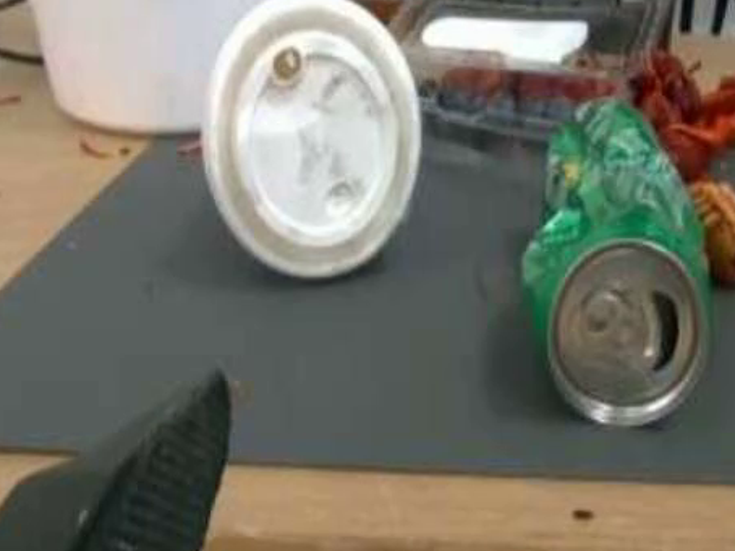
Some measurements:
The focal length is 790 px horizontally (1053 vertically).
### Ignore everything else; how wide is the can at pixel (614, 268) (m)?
0.067

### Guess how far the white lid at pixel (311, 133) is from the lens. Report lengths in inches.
12.8

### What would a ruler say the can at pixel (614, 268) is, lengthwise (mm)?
134

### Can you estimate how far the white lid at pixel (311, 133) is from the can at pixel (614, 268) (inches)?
5.5

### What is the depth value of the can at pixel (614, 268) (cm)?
25.7

